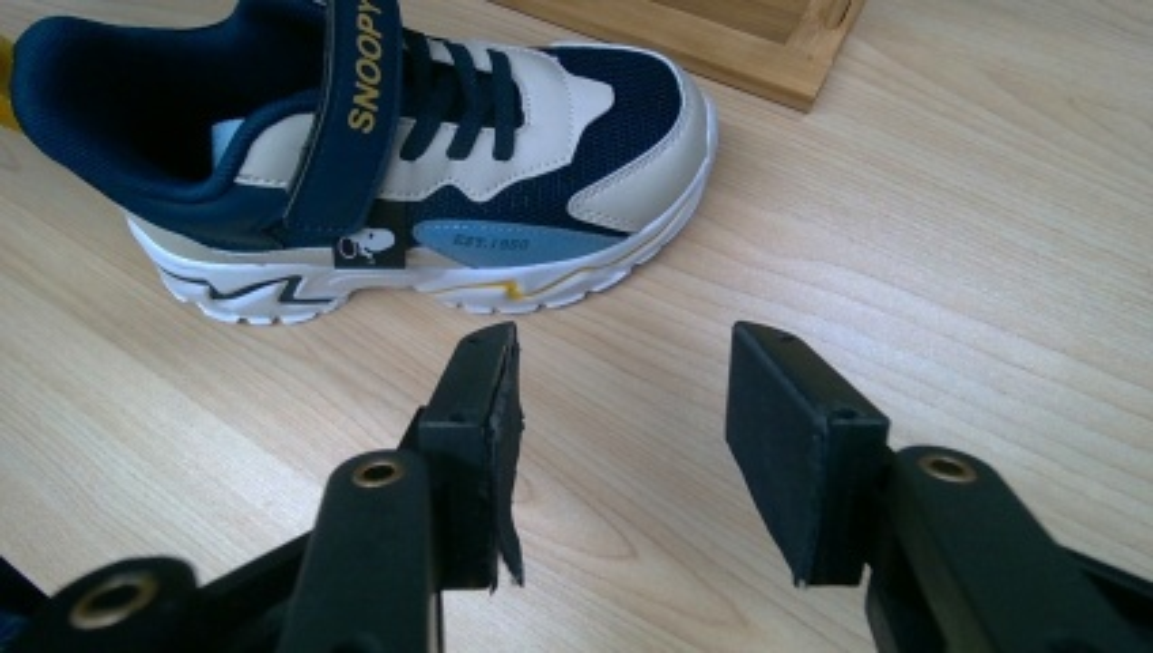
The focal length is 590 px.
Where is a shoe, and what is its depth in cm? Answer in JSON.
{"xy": [330, 153], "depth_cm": 16.0}
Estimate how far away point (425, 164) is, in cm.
17.9
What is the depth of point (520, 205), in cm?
18.9
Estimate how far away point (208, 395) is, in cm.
23.5
